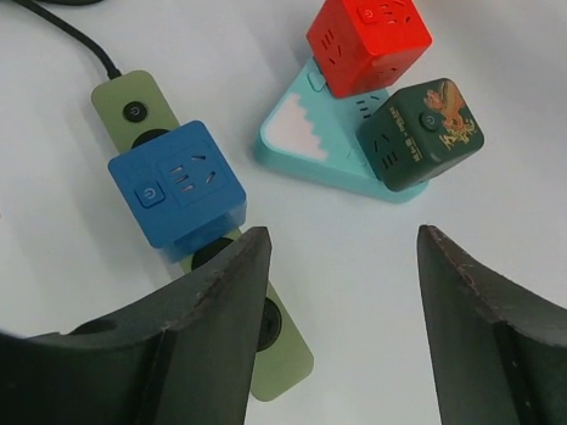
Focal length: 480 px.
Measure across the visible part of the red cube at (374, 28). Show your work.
Actual size ≈ 8.2 cm
Edges: (315, 59), (415, 8)
Size in pixels = √((415 - 315)² + (59 - 8)²) = 112 px
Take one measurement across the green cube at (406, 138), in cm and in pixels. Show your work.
Actual size ≈ 8.0 cm
Edges: (367, 160), (467, 106)
Size in pixels = √((467 - 367)² + (160 - 106)²) = 114 px
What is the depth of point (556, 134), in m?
0.442
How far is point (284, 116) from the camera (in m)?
0.348
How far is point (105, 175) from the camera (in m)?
0.347
